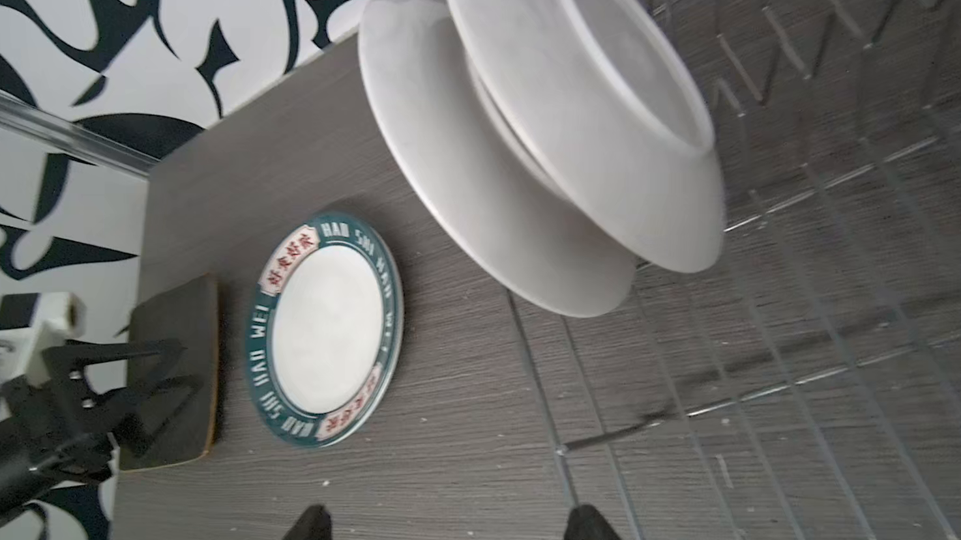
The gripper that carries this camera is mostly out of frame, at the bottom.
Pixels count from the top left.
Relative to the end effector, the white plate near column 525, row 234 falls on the right.
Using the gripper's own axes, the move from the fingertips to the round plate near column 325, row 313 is 12 centimetres left, 13 centimetres down and 30 centimetres forward.
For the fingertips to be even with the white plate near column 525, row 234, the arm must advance 11 centimetres.
